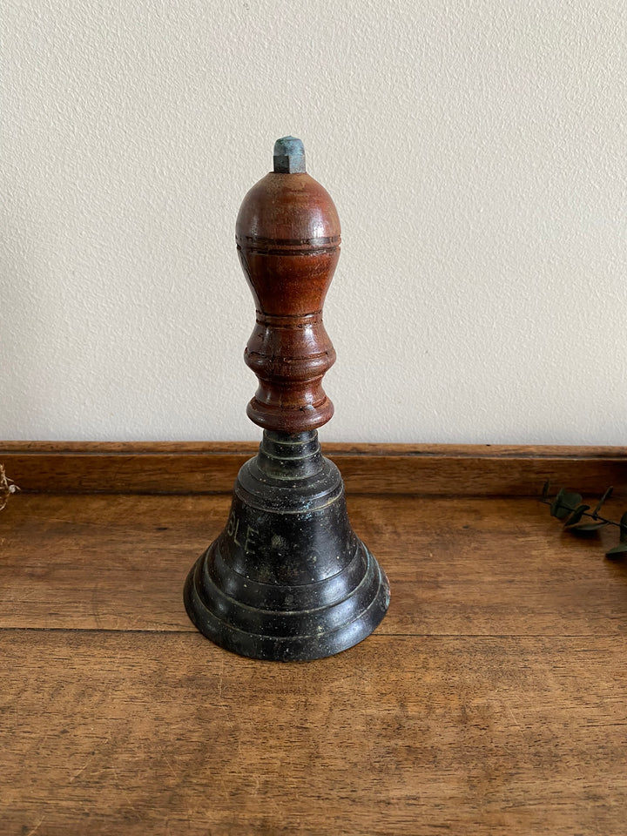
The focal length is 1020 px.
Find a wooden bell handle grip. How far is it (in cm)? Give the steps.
Position in the image: (288, 291)
Opposite edges: (286, 137), (291, 432)
Size in pixels = sqrt((291 - 286)^2 + (432 - 137)^2) = 295 px
Real size: about 12.5 cm
Depth = focal length * real size / size in pixels = 1020 * 12.5 / 295 = 43.2 cm
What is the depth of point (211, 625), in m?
0.474
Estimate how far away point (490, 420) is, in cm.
60.9
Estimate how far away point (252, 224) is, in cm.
42.3
